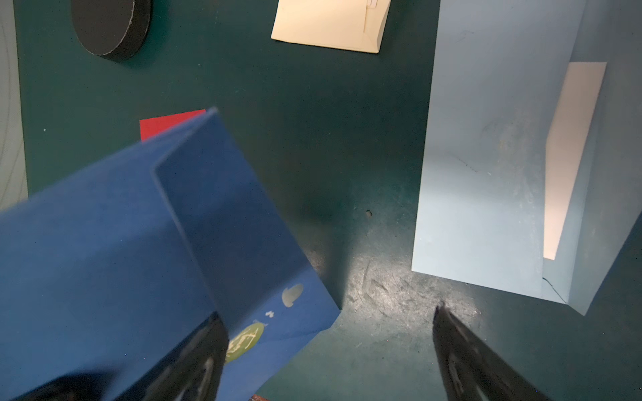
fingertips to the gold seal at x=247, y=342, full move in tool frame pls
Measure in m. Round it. 0.04 metres left; 0.03 metres down; 0.01 metres forward.
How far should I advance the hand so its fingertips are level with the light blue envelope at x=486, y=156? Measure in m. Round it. About 0.11 metres.
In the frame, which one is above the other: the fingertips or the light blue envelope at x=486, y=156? The light blue envelope at x=486, y=156.
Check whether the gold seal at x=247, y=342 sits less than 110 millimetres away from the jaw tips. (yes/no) Yes.
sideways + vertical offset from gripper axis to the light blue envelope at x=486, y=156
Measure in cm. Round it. 12 centimetres right; 4 centimetres up.
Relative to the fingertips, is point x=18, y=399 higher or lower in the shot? Lower.
